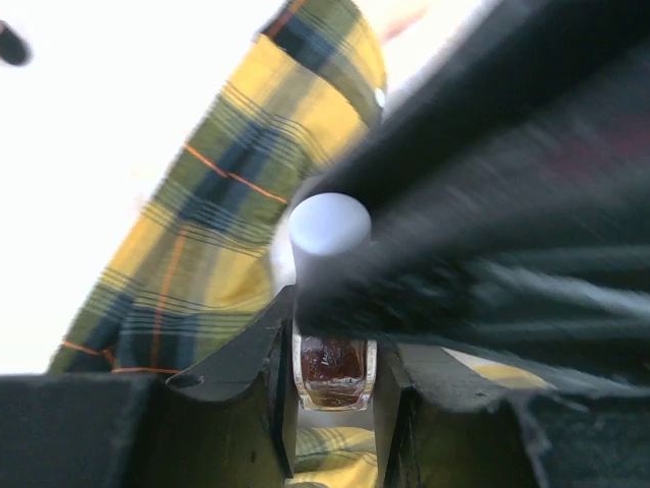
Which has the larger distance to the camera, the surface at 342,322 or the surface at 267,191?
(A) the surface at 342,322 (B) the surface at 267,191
B
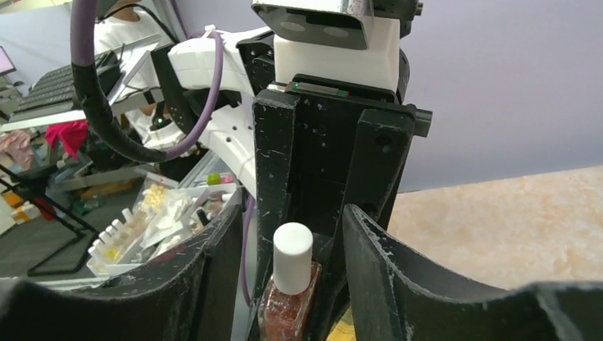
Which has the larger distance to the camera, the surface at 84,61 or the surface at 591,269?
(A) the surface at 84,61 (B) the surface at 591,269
B
